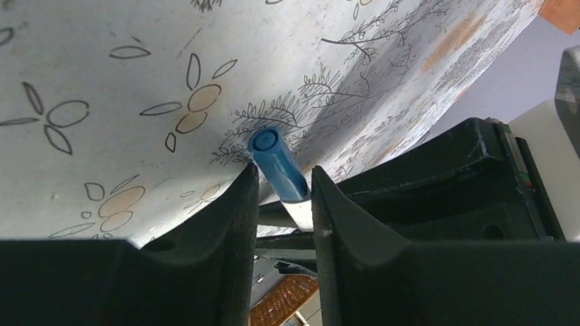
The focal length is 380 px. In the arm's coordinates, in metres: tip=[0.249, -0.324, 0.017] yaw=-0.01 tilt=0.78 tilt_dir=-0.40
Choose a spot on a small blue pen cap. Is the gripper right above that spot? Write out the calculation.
Small blue pen cap: pixel (272, 157)
Spot straight below the gripper: (269, 152)
Offset right in the picture ≈ -0.005 m
Offset up in the picture ≈ 0.023 m
Picture right, in the arm's axes = (cos(yaw), sin(yaw)) = (cos(-0.01), sin(-0.01)) = (1.000, -0.010)
Picture up, in the arm's axes = (-sin(yaw), cos(yaw)) = (0.010, 1.000)
Move = offset right × picture right + offset up × picture up = -0.005 × (1.000, -0.010) + 0.023 × (0.010, 1.000) = (-0.005, 0.023) m
Target = tip + move = (0.249, -0.324) + (-0.005, 0.023) = (0.244, -0.301) m
Length of the move = √((-0.005)² + 0.023²) = 0.024 m
Lined up (within 0.02 m)? 0.024 ≥ 0.02, so no
